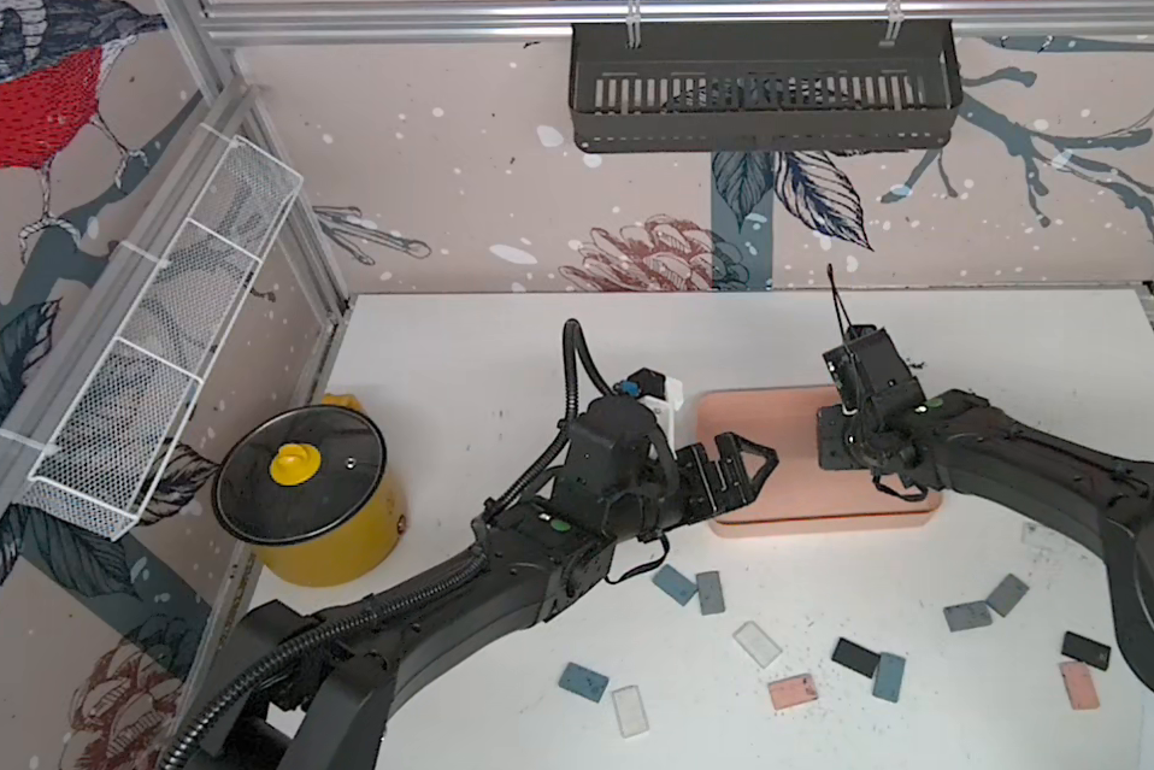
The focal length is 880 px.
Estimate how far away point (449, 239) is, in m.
1.207
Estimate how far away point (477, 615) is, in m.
0.553
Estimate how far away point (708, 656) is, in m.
0.911
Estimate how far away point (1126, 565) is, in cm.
52.0
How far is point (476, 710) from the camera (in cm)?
87.3
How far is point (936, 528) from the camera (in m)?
0.988
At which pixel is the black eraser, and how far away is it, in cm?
(848, 654), 90.1 cm
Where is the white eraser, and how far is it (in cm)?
(764, 650), 90.1 cm
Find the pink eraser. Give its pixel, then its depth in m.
(798, 689), 0.870 m
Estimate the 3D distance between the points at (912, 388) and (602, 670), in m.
0.423
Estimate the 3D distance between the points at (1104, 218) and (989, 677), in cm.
64.3
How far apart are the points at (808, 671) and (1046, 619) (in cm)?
26.7
